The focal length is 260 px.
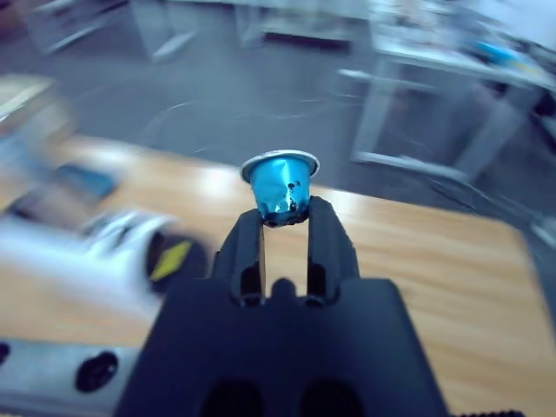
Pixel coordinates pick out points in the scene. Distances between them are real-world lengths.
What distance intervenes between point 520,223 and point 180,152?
226.3 centimetres

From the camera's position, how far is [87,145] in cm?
66.3

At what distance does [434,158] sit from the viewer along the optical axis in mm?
1911

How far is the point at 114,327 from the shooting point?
0.42 metres

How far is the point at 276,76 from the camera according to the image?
2454 mm

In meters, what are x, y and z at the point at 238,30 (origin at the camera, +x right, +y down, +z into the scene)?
(-0.553, -2.263, 3.059)

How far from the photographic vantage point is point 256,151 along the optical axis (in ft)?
5.96

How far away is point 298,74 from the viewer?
2.52m

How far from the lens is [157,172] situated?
2.060 ft

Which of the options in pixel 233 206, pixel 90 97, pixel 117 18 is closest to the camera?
pixel 233 206

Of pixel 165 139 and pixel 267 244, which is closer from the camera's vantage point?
pixel 267 244

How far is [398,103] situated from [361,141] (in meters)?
0.91

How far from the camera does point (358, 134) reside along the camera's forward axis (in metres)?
2.02

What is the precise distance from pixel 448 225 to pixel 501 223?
14.2 centimetres

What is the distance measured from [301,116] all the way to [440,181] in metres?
1.15

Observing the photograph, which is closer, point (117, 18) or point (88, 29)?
point (88, 29)

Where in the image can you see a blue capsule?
(280, 184)

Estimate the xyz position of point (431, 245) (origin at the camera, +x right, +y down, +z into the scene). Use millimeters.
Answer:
(322, 55, 567)
